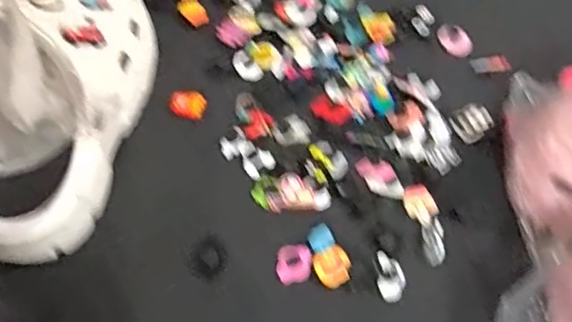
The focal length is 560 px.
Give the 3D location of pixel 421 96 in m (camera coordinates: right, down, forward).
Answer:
(0.116, -0.056, 0.481)

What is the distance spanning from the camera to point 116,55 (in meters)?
0.410

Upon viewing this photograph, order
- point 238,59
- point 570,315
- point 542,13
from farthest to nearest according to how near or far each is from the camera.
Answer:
point 542,13
point 238,59
point 570,315

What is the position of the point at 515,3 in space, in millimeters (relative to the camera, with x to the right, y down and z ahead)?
(230, -158, 566)

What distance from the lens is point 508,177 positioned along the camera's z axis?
0.421 metres

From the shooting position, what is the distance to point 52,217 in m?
0.352

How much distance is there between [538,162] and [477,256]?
0.303 ft

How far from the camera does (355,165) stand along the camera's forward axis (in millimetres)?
446

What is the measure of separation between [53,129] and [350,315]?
27.5cm

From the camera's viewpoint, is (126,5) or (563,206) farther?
(126,5)

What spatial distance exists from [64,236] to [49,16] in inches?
6.03

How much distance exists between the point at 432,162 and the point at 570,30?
240 mm

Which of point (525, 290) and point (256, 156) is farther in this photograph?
point (256, 156)

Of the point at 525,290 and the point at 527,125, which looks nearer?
the point at 525,290

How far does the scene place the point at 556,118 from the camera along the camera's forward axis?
1.320ft

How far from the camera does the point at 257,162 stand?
443mm

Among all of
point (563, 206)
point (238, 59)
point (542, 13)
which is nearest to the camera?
point (563, 206)

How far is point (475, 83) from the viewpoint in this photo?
0.501 metres

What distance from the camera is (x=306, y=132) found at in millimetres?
461

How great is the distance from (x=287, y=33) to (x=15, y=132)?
25.2cm

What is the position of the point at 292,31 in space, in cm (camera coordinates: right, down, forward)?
(0.6, -11.8, 50.9)

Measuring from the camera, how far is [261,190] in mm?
430
